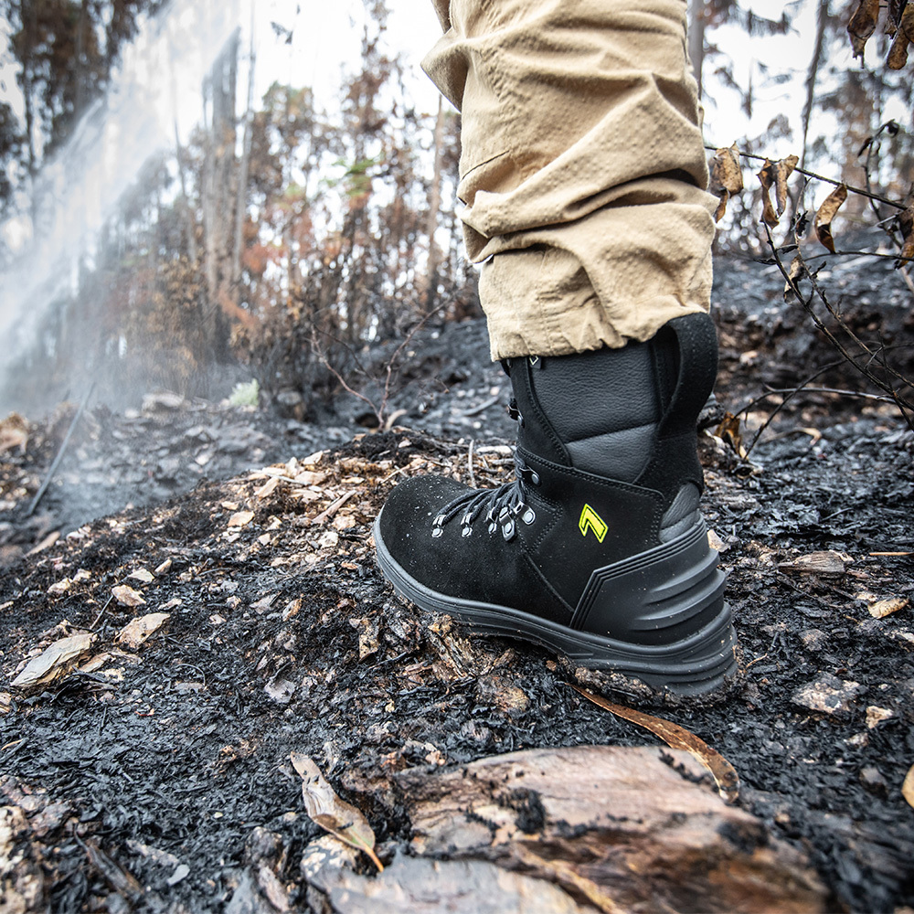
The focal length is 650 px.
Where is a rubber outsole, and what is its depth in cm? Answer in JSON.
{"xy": [588, 649], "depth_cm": 53.0}
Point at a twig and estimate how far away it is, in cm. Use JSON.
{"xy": [822, 179], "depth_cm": 67.7}
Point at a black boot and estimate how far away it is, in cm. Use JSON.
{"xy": [583, 517], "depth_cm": 52.1}
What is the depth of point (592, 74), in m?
0.452
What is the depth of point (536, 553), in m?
0.545
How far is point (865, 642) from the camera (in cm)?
54.3
